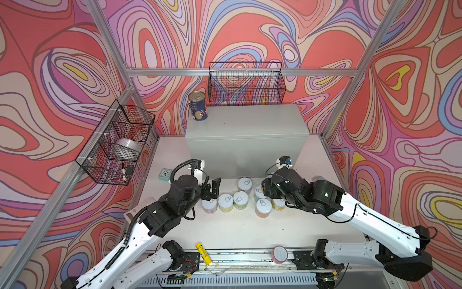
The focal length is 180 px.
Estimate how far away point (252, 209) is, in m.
0.90
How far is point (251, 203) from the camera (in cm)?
92.2
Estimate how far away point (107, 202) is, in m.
0.79
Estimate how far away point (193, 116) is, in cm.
79.2
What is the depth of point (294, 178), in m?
0.48
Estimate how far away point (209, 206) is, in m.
0.86
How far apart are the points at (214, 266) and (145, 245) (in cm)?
41.5
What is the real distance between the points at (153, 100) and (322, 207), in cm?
103.4
